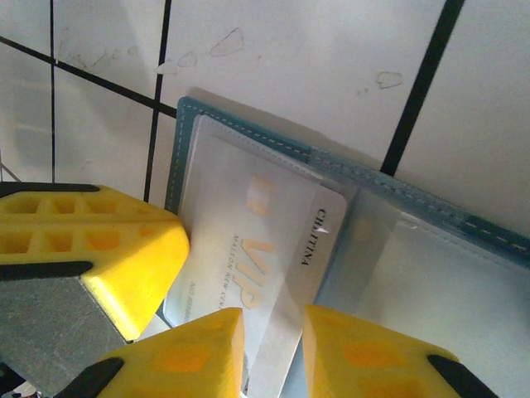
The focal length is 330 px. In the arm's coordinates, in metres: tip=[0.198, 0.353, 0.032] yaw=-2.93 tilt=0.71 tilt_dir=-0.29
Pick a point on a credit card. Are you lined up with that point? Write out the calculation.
Credit card: pixel (248, 249)
Where the gripper would land if lowered straight down: (291, 309)
Gap right in the image ≈ -0.016 m
Gap up in the image ≈ 0.018 m
Image right, in the arm's axes = (cos(yaw), sin(yaw)) = (cos(-2.93), sin(-2.93)) = (-0.978, -0.210)
Image up, in the arm's axes = (-sin(yaw), cos(yaw)) = (0.210, -0.978)
Move = gap right · image right + gap up · image up = -0.016 · (-0.978, -0.210) + 0.018 · (0.210, -0.978) = (0.019, -0.014) m
New position = tip + move = (0.198, 0.353) + (0.019, -0.014) = (0.217, 0.339) m
Distance to move = √(0.019² + (-0.014)²) = 0.024 m
Lined up (within 0.02 m)? 0.024 ≥ 0.02, so no
